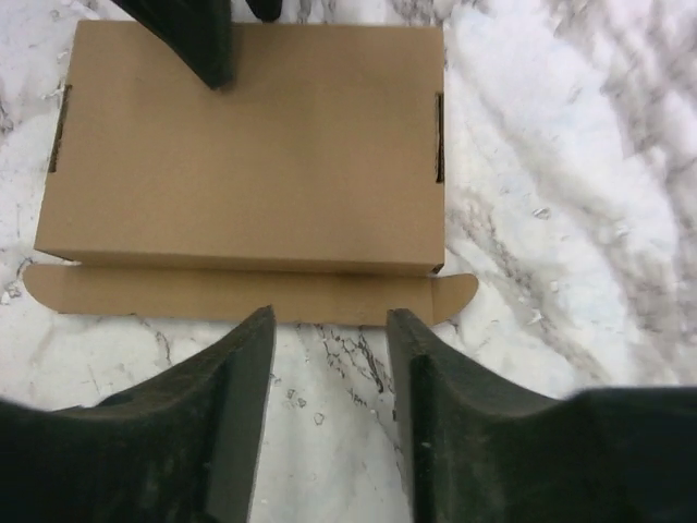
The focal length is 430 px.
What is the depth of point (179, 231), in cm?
20.7
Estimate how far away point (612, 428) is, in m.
0.03
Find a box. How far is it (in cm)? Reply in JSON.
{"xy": [286, 185], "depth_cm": 21.0}
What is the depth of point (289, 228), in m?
0.21
